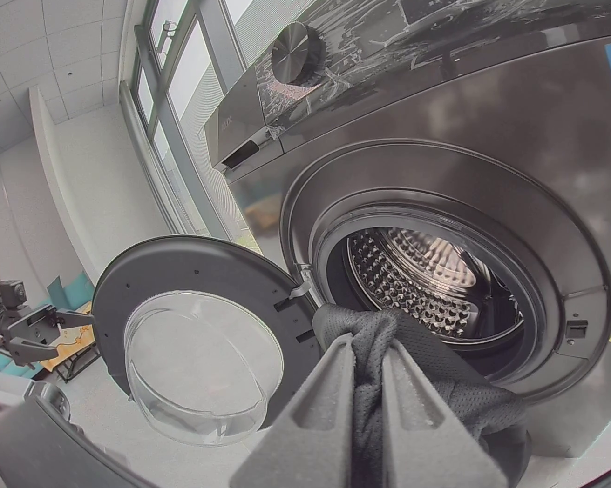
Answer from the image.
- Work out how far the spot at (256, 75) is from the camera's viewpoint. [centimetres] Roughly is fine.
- 25 cm.
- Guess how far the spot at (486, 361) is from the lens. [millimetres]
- 287 mm.
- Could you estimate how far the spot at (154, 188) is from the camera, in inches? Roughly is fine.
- 137 in.
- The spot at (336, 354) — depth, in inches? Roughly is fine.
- 3 in.
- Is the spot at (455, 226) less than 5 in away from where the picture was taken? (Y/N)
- N.
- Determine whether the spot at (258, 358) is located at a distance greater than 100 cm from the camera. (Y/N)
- N.
